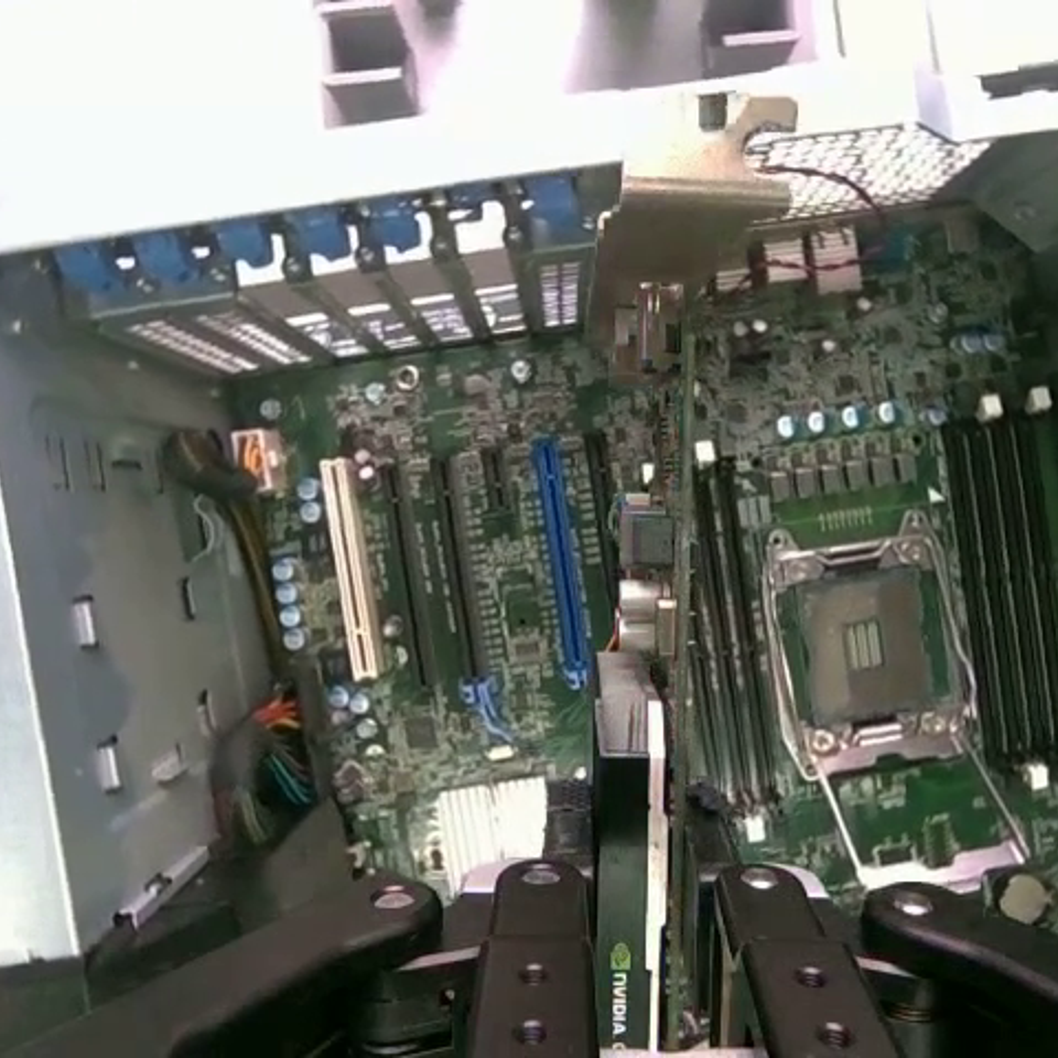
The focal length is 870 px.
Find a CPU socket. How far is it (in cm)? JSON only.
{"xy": [862, 622], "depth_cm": 35.1}
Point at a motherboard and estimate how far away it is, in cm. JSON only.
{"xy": [891, 732], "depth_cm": 34.9}
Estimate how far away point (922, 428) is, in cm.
35.2
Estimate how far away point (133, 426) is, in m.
0.27
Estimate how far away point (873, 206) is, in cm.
30.8
